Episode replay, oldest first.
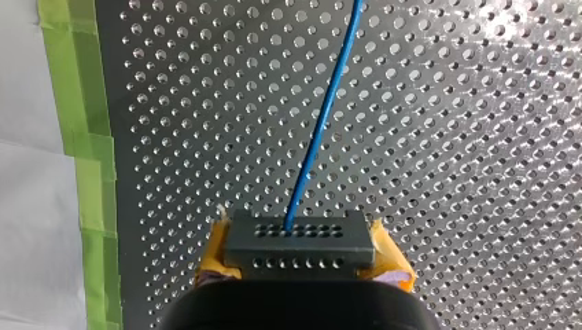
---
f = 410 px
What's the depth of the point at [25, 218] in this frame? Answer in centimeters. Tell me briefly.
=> Somewhere near 44.8 cm.
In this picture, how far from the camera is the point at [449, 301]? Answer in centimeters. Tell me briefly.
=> Somewhere near 44.4 cm.
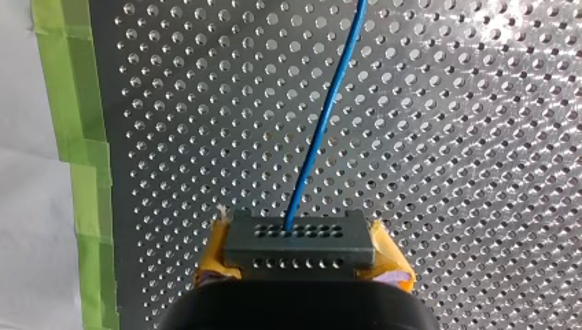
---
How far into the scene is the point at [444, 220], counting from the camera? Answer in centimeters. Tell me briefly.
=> Estimated at 40.3 cm.
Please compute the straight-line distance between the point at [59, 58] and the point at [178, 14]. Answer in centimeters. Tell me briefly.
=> About 11.6 cm, straight-line.
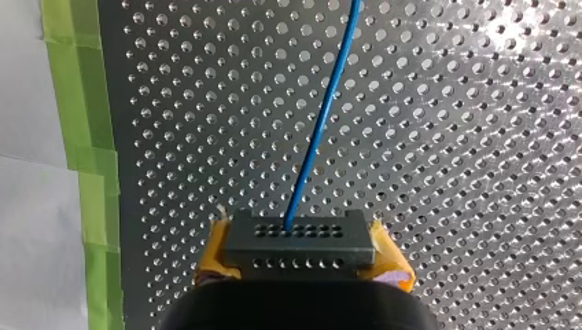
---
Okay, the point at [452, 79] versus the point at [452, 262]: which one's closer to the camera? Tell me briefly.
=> I'd say the point at [452, 79].
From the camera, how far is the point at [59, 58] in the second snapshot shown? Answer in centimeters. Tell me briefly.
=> I'd estimate 36.6 cm.
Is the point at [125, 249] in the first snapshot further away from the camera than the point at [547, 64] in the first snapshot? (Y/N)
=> Y
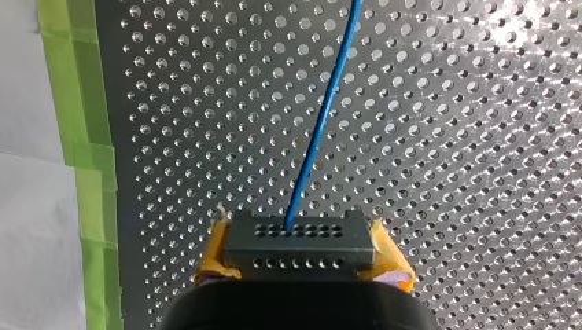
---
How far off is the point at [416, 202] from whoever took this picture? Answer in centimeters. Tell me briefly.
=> Estimated at 38.3 cm.
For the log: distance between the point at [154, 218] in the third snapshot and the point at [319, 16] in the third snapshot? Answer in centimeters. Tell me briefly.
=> My estimate is 24.9 cm.
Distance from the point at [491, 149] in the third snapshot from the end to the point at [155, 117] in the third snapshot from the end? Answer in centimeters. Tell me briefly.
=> Estimated: 30.5 cm.
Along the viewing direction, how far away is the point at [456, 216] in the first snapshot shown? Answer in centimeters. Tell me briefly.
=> It's 40.3 cm away.
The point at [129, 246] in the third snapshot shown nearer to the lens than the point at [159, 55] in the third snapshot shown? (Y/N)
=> N
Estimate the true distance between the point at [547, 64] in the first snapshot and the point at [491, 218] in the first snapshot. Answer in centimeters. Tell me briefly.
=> 14.6 cm or so.
